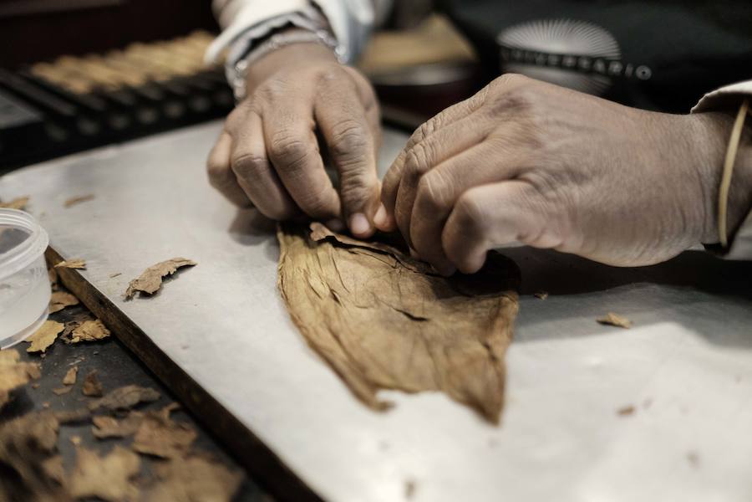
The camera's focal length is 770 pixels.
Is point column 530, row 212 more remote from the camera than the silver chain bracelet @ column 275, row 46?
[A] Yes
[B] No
B
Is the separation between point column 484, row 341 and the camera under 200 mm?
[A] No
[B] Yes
A
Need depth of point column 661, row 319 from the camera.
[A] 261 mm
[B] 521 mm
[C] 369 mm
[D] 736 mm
C
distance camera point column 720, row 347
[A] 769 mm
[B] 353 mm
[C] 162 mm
B
